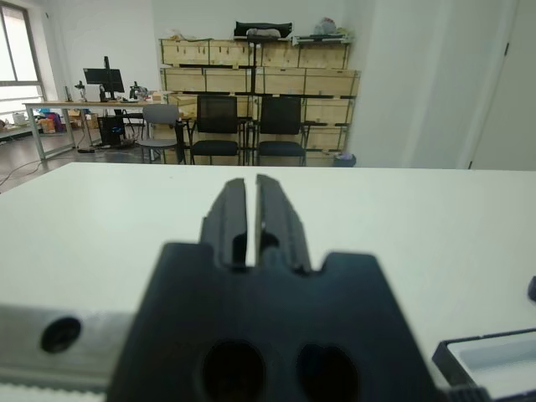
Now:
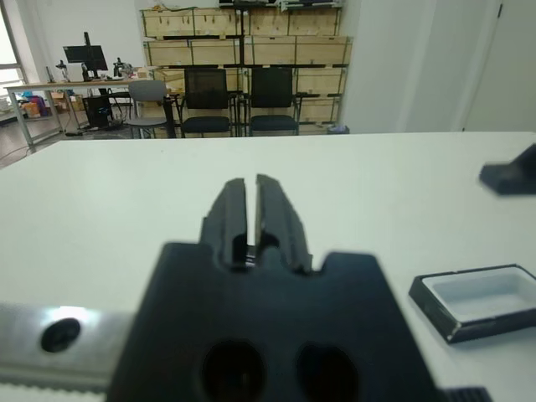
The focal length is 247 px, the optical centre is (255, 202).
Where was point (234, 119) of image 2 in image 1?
[243, 143]
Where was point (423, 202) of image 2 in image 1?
[440, 247]
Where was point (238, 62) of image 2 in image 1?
[249, 90]
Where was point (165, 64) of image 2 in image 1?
[179, 89]
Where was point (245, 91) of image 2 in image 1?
[255, 118]
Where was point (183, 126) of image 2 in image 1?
[193, 148]
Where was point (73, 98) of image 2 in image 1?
[88, 116]
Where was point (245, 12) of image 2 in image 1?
[258, 45]
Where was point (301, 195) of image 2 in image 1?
[312, 234]
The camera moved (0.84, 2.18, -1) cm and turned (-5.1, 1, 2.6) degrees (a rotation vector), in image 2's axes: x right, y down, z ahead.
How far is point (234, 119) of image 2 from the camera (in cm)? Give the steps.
In image 1: (243, 143)
Lens distortion: small
Corrected for the turn = (243, 143) rotated by (5.1, -1, -2.6) degrees = (235, 120)
Shift in x = 235 − 234 = 1 px, too small to triangulate
Depth ≈ 295.4 cm
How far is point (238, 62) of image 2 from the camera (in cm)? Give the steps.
In image 1: (249, 90)
Lens distortion: small
Corrected for the turn = (249, 90) rotated by (5.1, -1, -2.6) degrees = (238, 63)
Shift in y = 63 − 62 = 1 px, too small to triangulate
Depth ≈ 296.1 cm
